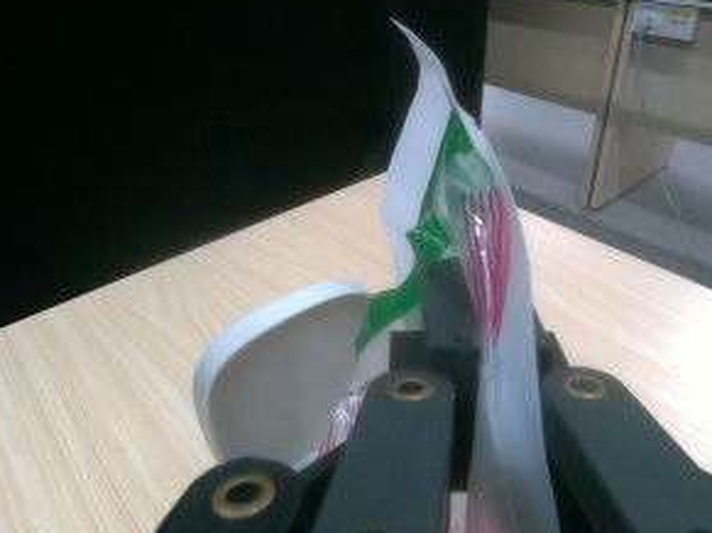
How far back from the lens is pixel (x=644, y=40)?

59.2 in.

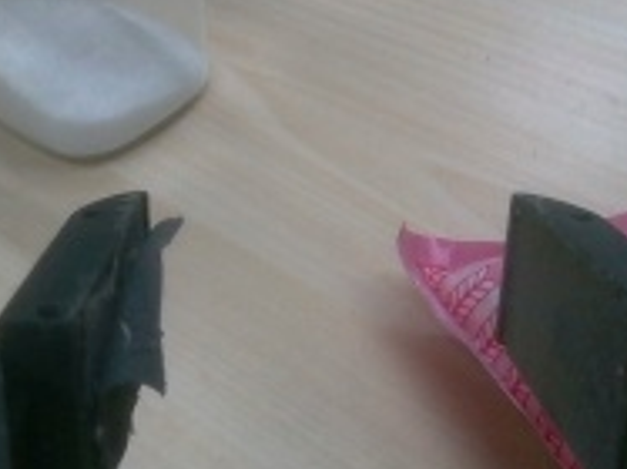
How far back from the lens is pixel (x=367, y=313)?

8.2 in.

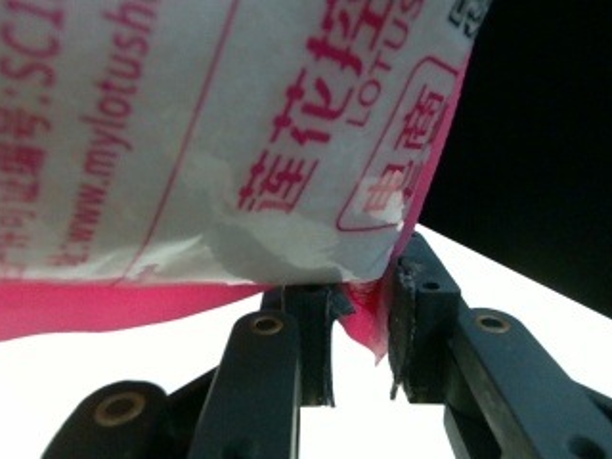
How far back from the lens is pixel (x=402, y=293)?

3.1 in.

